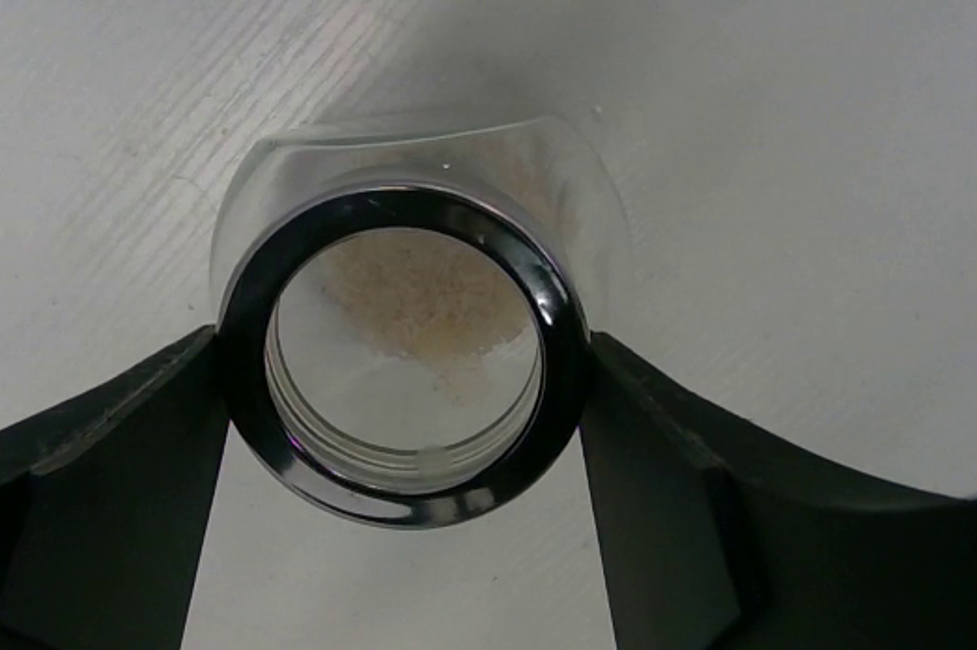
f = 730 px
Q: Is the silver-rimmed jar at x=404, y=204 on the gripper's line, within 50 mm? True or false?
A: True.
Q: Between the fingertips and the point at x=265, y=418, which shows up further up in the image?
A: The fingertips.
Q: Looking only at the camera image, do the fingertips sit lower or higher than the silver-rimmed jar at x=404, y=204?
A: Lower.
